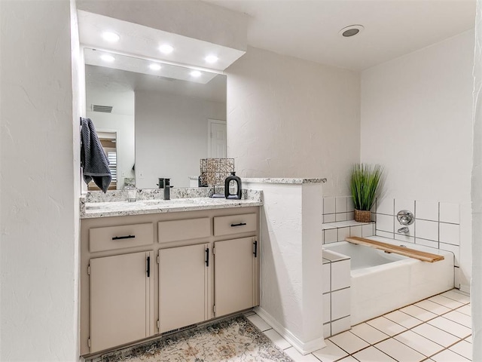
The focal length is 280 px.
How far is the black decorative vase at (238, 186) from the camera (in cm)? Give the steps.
Endpoints: (233, 171), (233, 199)
Physical size ≈ 22.5 cm
Size in the image = 199 - 171 = 28 px
Depth = focal length * physical size / size in the image = 280 * 22.5 / 28 = 225.0 cm
